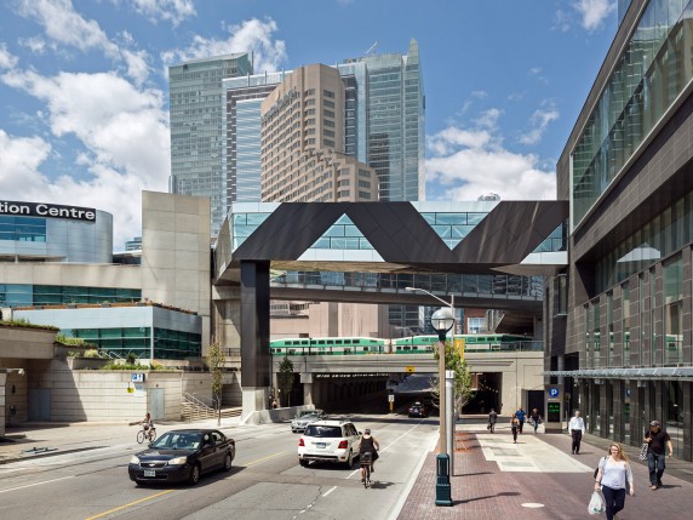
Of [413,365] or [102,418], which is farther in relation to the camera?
[413,365]

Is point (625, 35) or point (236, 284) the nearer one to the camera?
point (625, 35)

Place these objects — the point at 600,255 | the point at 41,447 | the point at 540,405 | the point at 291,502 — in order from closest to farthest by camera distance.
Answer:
the point at 291,502 < the point at 41,447 < the point at 600,255 < the point at 540,405

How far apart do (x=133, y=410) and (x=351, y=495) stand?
3433 cm

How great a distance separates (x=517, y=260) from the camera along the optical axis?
52387 millimetres

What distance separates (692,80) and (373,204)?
32.2 m

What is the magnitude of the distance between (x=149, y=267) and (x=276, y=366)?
16.6m

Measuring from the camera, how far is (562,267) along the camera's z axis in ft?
169

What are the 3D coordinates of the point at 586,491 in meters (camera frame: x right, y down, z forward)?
(6.61, 6.36, 20.63)

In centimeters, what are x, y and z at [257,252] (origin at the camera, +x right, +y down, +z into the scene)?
(-660, -54, 5567)

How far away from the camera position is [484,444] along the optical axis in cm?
3780

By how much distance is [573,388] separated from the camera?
51350 mm

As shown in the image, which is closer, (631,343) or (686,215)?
(686,215)

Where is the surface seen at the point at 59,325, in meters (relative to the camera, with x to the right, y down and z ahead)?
(-24.78, 5.66, 64.98)

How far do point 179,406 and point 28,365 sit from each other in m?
10.9

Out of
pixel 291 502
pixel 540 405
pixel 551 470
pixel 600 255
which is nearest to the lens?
pixel 291 502

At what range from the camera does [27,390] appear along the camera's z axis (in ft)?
168

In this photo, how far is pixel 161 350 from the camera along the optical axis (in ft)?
218

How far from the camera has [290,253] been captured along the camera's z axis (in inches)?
2163

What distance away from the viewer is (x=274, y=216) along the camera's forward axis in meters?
55.1

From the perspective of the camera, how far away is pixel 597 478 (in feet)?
46.4

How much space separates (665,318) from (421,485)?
12191 millimetres

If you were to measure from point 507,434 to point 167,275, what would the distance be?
4323 centimetres
